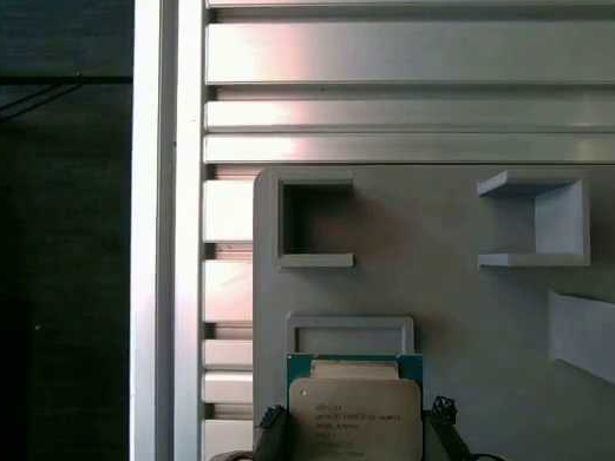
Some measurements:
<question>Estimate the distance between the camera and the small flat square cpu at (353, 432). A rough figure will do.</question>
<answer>It's roughly 15 centimeters from the lens.</answer>
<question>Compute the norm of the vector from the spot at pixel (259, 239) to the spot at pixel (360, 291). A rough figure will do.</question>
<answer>approx 5 centimeters</answer>
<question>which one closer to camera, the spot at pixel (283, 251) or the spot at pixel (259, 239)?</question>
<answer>It's the spot at pixel (283, 251).</answer>
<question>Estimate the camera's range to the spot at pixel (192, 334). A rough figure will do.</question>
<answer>I'd say 23 centimeters.</answer>
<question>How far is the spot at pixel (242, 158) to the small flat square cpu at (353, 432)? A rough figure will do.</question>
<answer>~14 centimeters</answer>
